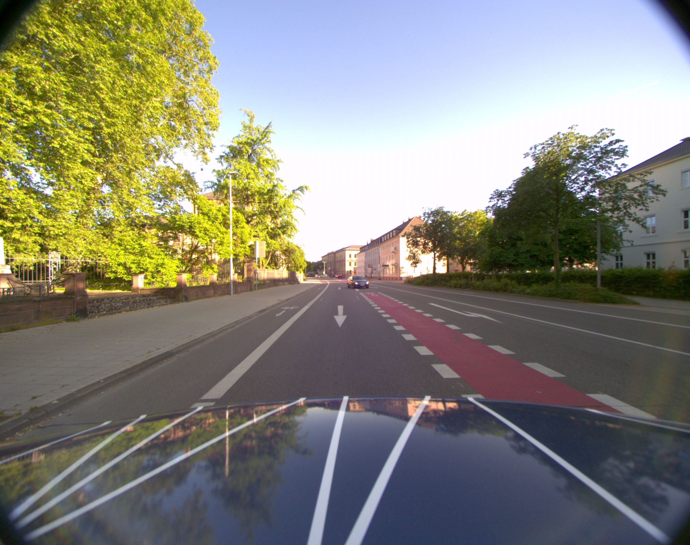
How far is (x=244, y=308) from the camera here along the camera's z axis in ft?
38.1

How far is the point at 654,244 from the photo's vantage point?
87.3ft

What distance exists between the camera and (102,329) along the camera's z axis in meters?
6.92

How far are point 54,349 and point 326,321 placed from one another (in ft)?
21.3

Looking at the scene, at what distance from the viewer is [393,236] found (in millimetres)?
65722

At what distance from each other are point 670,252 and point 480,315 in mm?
33411

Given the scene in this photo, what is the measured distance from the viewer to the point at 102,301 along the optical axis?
9.76m

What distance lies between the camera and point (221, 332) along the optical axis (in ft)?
22.9

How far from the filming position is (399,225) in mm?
78098

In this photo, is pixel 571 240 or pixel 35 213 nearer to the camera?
pixel 35 213

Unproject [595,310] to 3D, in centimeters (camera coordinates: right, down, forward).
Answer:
(1097, 157, 1066)

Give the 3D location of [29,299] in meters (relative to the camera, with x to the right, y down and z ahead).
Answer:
(-9.87, 0.75, 7.56)

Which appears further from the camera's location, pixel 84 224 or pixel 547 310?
pixel 84 224

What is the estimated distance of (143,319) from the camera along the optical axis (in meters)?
8.44

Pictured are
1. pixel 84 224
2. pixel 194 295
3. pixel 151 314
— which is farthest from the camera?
pixel 84 224

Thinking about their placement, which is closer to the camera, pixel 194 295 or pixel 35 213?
pixel 194 295

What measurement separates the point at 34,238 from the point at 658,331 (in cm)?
3163

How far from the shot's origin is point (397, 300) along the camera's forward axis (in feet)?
47.6

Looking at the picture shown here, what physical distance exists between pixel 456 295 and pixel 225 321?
15378mm

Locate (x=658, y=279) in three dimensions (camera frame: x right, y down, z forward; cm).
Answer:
(1794, 21, 1392)

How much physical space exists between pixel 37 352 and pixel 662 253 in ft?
150

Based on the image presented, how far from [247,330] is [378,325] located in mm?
4049

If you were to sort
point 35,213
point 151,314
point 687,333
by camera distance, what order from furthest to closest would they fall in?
point 35,213 → point 151,314 → point 687,333
